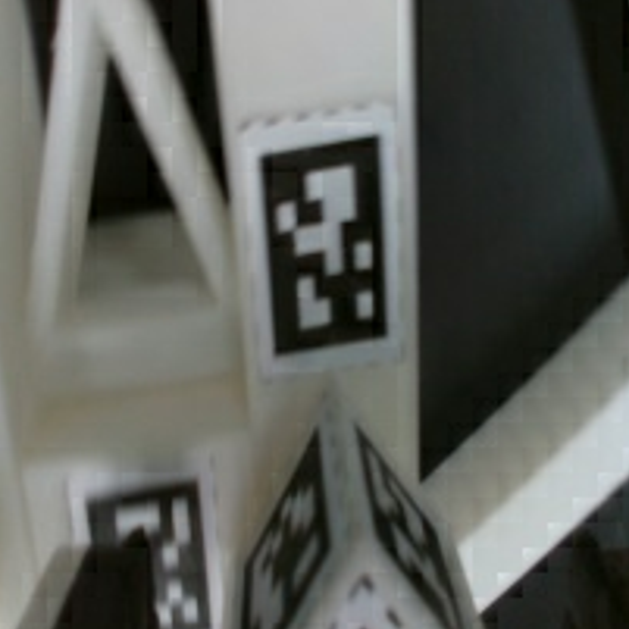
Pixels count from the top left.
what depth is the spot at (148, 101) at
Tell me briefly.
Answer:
Maybe 8.2 cm.
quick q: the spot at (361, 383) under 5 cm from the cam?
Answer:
no
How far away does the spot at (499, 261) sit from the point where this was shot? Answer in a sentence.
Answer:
The spot at (499, 261) sits about 19.1 cm away.
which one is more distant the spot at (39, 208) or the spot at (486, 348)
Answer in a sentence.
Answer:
The spot at (486, 348) is further away.
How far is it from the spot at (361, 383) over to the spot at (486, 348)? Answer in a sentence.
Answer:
It comes to 12.9 cm.
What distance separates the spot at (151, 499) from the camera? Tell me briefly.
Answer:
Roughly 8.7 cm.
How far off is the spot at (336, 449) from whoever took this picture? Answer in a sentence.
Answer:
The spot at (336, 449) sits about 7.3 cm away.
